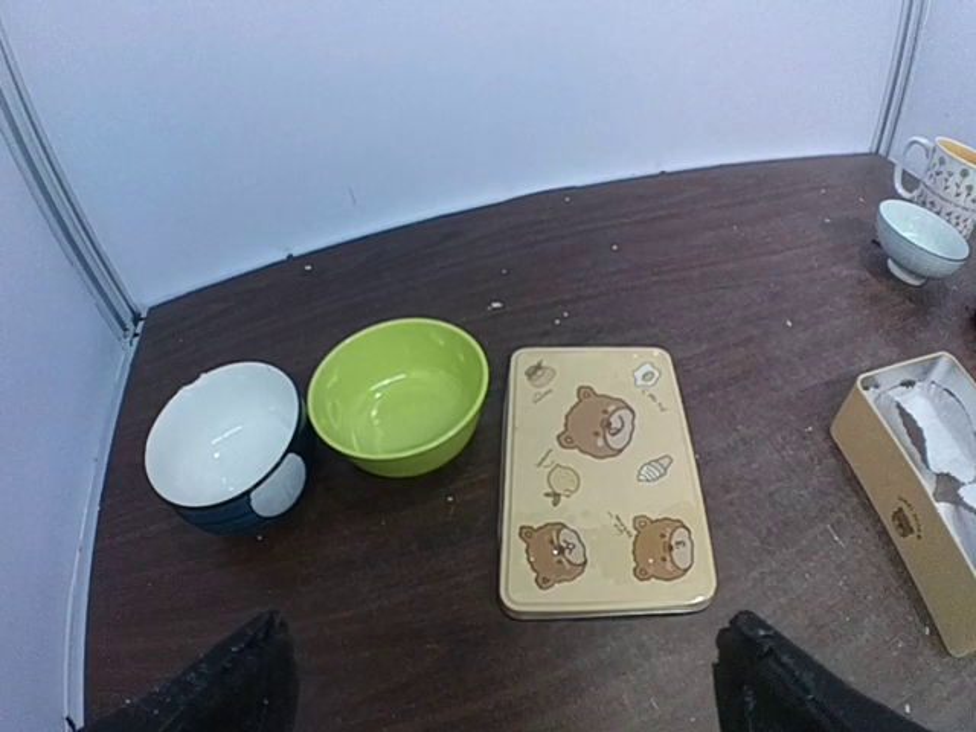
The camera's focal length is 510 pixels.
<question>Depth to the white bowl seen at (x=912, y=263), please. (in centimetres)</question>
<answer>about 38.3 cm</answer>
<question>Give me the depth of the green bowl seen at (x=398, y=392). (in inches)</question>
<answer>about 13.8 in</answer>
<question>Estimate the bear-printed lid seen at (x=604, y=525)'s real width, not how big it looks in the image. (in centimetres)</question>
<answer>about 11.6 cm</answer>
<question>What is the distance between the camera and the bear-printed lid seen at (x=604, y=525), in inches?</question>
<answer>about 10.8 in</answer>
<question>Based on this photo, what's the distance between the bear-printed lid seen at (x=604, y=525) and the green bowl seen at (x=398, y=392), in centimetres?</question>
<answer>about 16.6 cm</answer>
